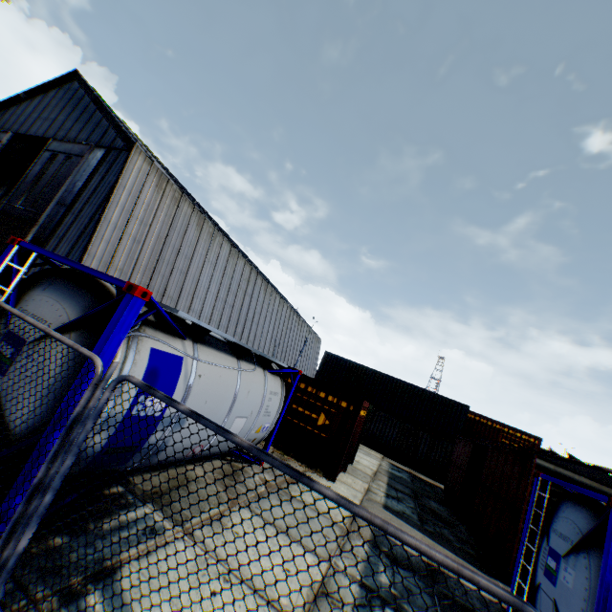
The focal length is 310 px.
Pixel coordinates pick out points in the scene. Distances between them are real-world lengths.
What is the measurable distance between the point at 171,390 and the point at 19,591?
2430 millimetres

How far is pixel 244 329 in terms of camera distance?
3175cm

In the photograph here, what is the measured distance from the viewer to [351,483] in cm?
1162

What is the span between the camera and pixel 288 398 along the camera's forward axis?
9.52m

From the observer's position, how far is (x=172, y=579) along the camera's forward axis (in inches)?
146

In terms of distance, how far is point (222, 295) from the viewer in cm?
2773

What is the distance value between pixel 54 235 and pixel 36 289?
1753 centimetres

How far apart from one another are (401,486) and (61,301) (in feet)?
53.5

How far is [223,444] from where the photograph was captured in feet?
23.1

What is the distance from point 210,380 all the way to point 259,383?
7.20 feet

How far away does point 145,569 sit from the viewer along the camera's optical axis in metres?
3.68

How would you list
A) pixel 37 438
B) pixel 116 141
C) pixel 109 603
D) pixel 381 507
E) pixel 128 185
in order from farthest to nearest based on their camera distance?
1. pixel 116 141
2. pixel 128 185
3. pixel 381 507
4. pixel 37 438
5. pixel 109 603

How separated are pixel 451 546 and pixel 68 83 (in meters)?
37.2

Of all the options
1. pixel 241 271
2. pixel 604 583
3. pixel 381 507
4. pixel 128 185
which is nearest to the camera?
pixel 604 583

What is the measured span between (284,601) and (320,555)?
1.76m

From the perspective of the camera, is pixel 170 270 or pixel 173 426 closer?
pixel 173 426

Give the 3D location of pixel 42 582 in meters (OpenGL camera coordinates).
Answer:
(-2.58, -2.71, -3.00)

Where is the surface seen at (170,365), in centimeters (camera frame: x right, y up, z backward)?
(-210, -93, -475)

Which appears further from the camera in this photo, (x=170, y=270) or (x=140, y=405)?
(x=170, y=270)

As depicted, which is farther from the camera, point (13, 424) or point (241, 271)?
point (241, 271)

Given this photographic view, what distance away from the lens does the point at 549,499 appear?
27.9 feet

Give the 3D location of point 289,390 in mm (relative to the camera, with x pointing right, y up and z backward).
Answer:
(-525, -2655, -9602)

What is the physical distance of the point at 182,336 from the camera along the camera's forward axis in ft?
16.7
